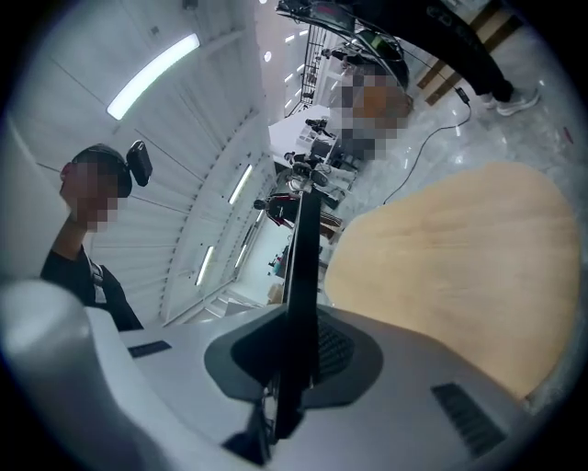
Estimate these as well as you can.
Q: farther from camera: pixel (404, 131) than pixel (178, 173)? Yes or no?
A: no
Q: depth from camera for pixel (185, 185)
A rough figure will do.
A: 187 cm from the camera.
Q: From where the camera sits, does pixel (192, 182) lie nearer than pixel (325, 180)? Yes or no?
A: yes
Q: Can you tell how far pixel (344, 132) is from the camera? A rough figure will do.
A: Around 231 cm.
